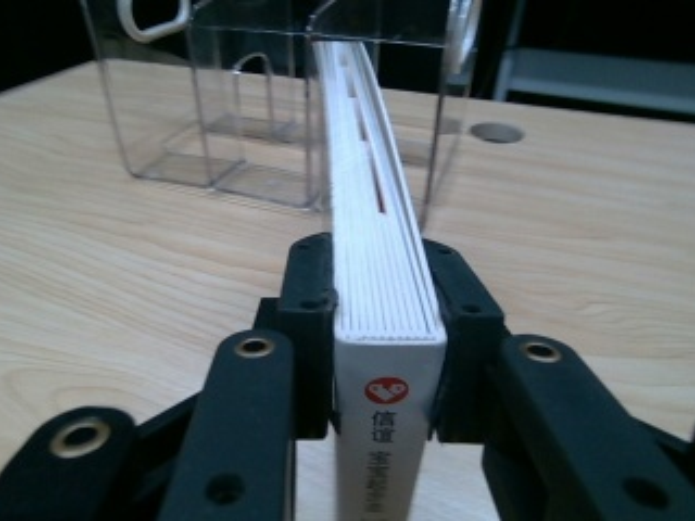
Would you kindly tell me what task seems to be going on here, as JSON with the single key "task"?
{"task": "moving a book into or out of a clear plastic holder"}
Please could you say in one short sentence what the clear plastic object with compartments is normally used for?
It is normally used for holding and organising items upright.
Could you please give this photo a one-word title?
Gripped
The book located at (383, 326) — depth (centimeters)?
Approx. 7.7 cm
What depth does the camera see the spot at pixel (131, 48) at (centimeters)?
Approx. 34.2 cm
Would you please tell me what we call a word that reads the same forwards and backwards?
A palindrome
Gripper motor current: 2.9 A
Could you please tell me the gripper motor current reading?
2.9 A
